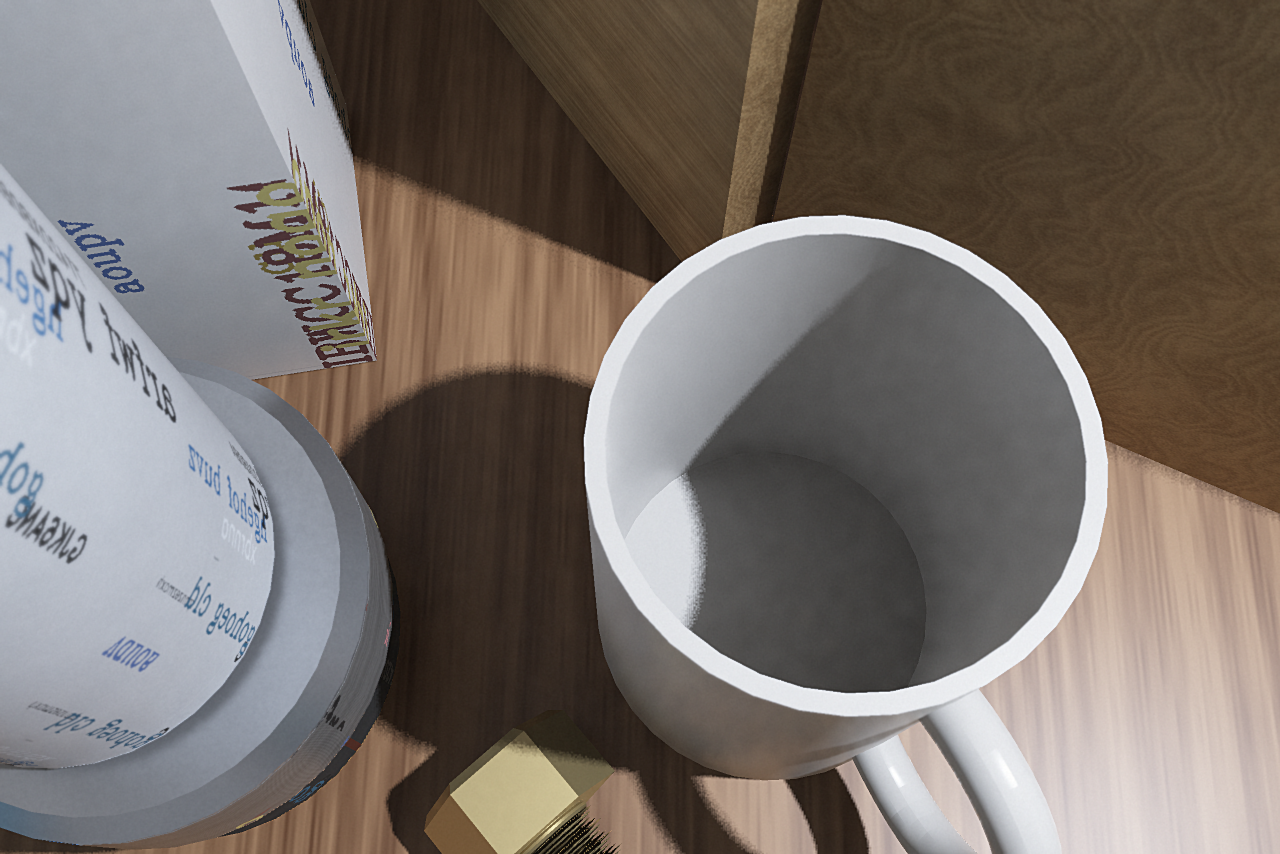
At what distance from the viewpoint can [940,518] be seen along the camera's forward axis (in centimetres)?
27.6

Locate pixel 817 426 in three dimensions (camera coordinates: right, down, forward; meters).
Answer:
(0.037, 0.000, 0.288)

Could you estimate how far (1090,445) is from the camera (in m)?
0.196

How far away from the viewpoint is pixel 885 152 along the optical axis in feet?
0.819

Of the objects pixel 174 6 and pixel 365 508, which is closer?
pixel 174 6

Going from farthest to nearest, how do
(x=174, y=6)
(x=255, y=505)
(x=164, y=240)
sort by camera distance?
(x=164, y=240), (x=255, y=505), (x=174, y=6)

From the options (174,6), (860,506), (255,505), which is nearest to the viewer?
(174,6)

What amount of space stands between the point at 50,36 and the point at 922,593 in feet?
0.662

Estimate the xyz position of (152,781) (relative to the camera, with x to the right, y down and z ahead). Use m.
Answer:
(-0.079, 0.057, 0.221)

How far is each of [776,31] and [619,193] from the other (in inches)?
4.41

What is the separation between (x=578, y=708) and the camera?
29.4 cm

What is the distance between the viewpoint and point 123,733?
206mm

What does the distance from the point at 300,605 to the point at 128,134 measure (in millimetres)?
81

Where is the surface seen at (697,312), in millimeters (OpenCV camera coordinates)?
(9, -18, 219)

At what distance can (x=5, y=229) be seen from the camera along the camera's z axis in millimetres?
131

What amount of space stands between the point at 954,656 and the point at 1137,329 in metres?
0.075

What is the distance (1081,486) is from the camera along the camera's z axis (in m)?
0.196

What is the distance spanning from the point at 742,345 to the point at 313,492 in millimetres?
79

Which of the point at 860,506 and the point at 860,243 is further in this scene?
the point at 860,506

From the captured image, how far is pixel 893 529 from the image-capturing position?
0.304m

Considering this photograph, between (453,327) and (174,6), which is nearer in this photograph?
(174,6)

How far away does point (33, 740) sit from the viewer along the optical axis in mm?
190

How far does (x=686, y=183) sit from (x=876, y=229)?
9.1 centimetres
